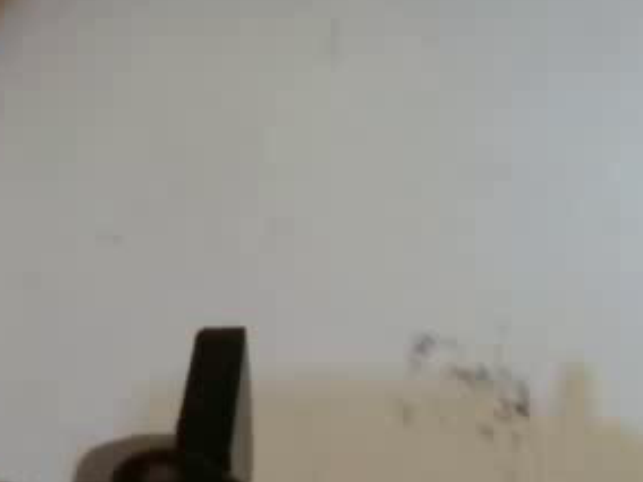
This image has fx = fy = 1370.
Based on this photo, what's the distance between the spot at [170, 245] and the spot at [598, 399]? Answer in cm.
About 12.1 centimeters.
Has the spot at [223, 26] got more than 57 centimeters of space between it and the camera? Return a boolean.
False
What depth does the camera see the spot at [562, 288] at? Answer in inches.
About 14.3 inches.
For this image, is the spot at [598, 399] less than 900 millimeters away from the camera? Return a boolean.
True
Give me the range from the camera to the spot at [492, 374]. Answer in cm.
About 36.6 centimeters.
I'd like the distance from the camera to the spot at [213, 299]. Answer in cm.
About 37.4 centimeters.
